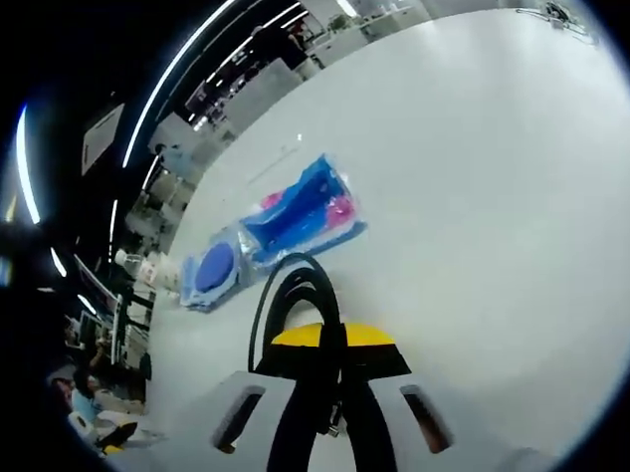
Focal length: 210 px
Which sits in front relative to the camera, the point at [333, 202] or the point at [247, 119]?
point at [333, 202]
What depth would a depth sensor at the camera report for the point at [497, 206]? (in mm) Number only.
98
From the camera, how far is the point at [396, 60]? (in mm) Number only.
303
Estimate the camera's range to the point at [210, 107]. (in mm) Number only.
2710
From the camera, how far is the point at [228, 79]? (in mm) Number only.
2388
